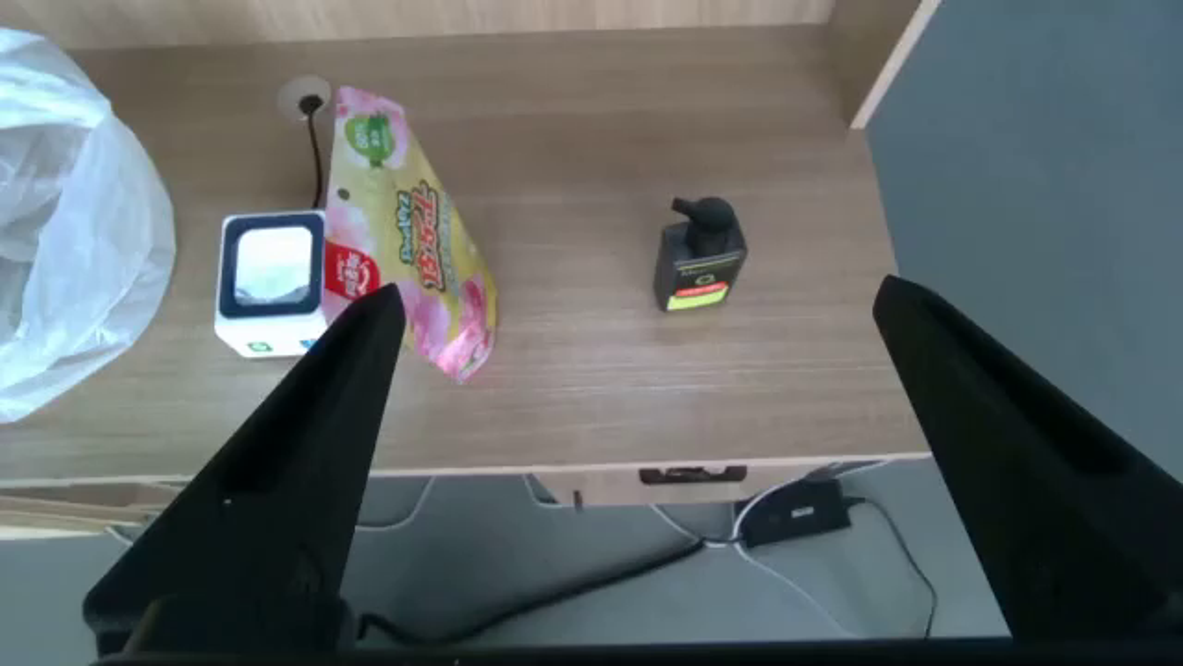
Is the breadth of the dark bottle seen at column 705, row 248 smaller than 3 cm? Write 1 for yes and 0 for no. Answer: 0
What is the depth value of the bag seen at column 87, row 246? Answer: 0.470 m
